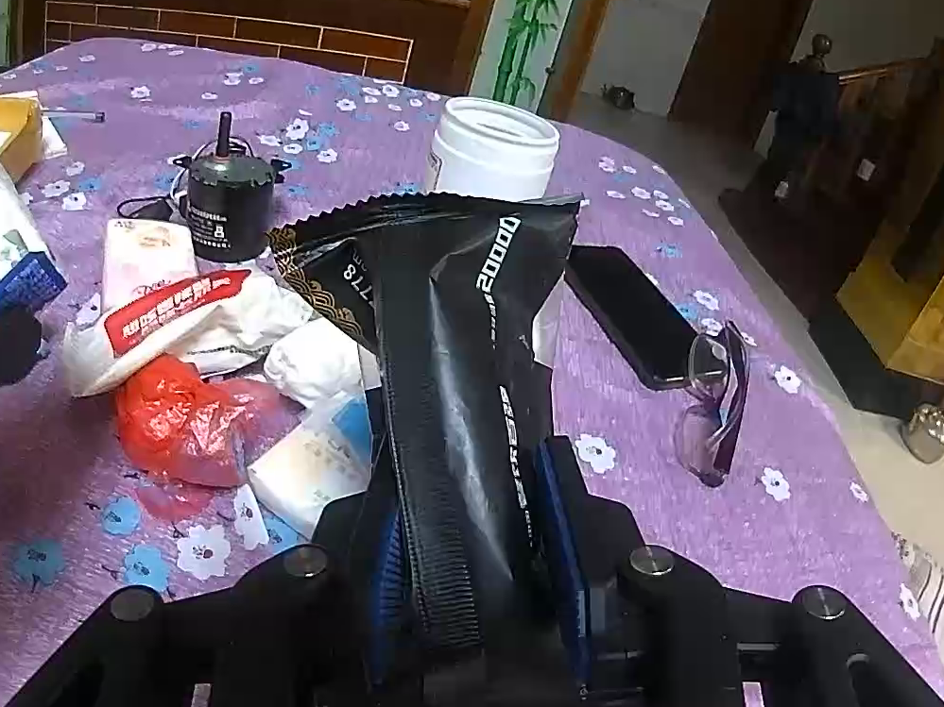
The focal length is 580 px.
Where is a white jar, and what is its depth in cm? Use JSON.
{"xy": [489, 147], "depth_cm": 35.9}
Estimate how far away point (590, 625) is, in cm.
6.8
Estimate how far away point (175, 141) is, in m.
0.47
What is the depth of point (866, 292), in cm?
189.5
